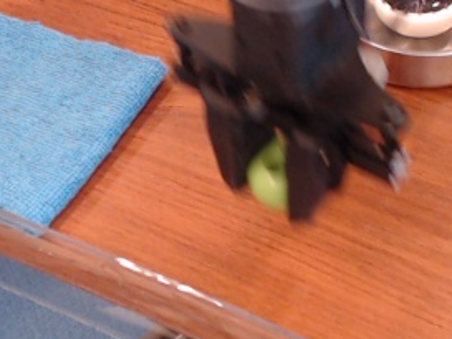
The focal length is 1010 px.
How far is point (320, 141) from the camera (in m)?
0.35
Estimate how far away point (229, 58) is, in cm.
36.4
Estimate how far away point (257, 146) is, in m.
0.40
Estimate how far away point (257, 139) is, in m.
0.40
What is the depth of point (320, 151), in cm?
35.0
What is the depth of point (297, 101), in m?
0.35
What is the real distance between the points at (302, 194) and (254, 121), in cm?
3.6
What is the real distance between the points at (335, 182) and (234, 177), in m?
0.04
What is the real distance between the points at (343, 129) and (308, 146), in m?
0.01
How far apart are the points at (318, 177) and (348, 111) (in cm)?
3.1
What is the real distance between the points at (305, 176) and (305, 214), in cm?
2.2
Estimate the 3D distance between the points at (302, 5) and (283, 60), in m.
0.03
